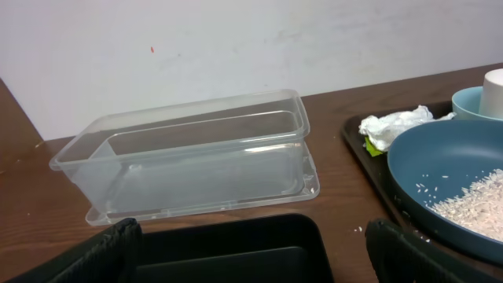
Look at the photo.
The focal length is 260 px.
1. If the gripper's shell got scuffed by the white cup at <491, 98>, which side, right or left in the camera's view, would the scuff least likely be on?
left
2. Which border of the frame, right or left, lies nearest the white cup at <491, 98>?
right
